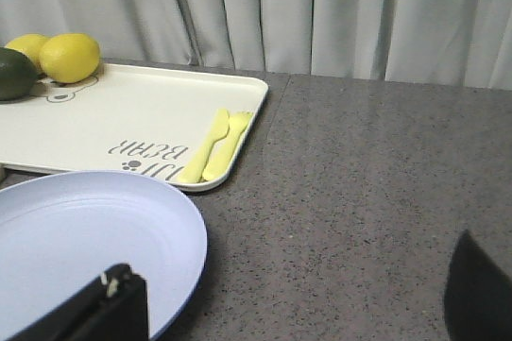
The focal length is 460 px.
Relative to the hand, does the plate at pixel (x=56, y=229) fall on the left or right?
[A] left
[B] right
A
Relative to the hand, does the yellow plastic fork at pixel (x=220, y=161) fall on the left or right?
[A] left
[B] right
A
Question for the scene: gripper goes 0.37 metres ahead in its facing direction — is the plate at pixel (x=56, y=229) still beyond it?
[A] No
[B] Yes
A
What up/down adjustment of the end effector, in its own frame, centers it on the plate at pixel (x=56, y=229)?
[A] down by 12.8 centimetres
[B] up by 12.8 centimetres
A
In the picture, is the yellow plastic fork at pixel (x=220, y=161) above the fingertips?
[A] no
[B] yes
B
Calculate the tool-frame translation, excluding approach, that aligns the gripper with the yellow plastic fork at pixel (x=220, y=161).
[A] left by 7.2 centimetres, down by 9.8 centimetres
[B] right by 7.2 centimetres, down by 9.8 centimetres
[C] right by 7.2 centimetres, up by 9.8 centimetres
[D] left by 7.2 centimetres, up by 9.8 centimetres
A
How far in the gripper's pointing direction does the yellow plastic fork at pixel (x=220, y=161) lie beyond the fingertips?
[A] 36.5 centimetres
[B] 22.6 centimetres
A
